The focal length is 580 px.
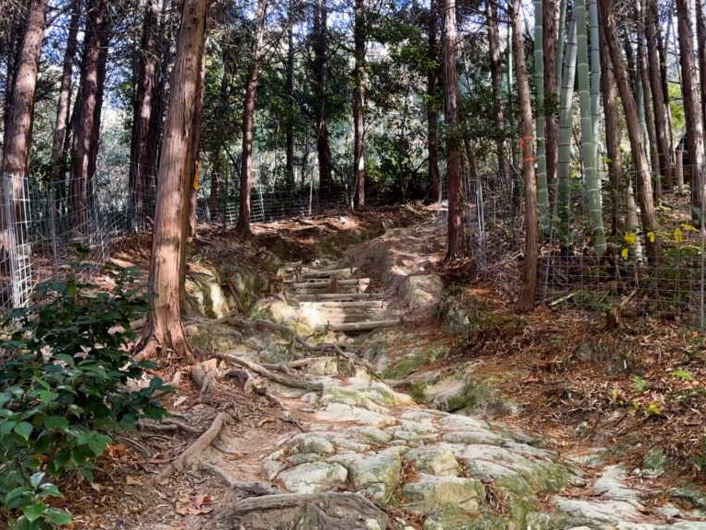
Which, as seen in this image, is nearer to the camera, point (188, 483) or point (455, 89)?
point (188, 483)

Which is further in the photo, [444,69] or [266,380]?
[444,69]

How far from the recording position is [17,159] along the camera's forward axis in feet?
27.9

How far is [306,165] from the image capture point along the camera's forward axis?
24.9 metres

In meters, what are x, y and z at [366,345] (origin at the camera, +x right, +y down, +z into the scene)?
(0.20, 1.16, 8.33)

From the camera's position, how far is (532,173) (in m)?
6.50

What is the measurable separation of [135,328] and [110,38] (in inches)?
425

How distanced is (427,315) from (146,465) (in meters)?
5.75

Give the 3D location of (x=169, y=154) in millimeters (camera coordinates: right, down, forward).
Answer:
(-1685, -1024, 5470)

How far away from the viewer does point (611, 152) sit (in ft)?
23.4

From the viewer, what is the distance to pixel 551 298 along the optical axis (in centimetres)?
697

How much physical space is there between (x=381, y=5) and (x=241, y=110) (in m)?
6.00

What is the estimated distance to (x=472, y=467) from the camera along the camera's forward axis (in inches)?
132

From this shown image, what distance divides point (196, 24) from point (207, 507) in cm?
437

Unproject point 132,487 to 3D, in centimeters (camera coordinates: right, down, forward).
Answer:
(-111, 113, 302)

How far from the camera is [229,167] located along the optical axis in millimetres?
26820

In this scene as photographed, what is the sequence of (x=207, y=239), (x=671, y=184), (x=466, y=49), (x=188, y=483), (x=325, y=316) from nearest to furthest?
(x=188, y=483), (x=325, y=316), (x=207, y=239), (x=671, y=184), (x=466, y=49)

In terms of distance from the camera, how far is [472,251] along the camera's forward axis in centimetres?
981

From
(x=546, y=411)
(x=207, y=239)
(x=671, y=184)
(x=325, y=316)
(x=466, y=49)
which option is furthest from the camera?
(x=466, y=49)

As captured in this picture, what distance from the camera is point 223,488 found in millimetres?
3150

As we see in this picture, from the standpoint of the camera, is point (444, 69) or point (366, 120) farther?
point (366, 120)

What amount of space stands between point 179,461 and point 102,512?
0.62 m

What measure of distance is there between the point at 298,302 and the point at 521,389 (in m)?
5.45
